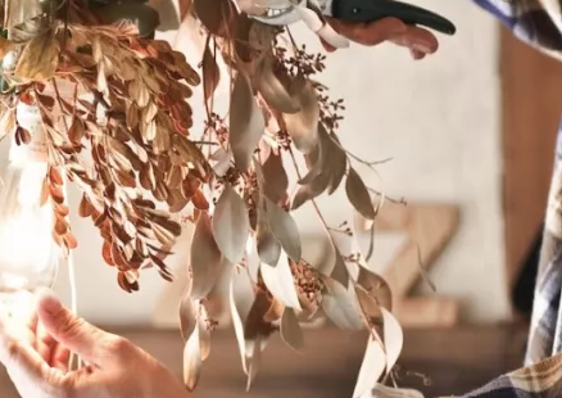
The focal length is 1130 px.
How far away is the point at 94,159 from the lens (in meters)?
0.58

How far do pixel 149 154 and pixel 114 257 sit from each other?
6 cm

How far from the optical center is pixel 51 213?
0.64m

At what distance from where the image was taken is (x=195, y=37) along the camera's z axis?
0.67m

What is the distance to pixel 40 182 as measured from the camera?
63cm

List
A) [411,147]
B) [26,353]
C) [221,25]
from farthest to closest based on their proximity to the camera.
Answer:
[411,147], [26,353], [221,25]

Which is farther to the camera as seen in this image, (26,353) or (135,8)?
(26,353)

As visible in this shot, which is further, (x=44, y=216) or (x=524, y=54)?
(x=524, y=54)

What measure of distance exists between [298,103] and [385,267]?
6.04 ft

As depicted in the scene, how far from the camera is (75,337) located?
71 centimetres

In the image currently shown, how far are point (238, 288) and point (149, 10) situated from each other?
191 mm

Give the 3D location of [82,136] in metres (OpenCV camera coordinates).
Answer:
(-0.10, -0.03, 0.59)

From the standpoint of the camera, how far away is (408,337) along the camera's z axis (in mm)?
2371

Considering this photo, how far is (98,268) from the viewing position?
235cm

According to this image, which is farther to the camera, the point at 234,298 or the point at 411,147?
the point at 411,147

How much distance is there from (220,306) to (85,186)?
10 centimetres

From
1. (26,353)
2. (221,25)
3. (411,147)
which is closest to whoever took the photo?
(221,25)

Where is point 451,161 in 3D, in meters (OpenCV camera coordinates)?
(0.36, -0.08, 2.46)

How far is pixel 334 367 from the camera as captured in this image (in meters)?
2.36

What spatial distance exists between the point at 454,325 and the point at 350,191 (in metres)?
1.80

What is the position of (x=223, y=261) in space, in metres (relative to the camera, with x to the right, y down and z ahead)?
(-0.03, 0.03, 0.61)

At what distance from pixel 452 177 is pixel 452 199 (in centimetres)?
5

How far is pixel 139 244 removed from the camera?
60cm
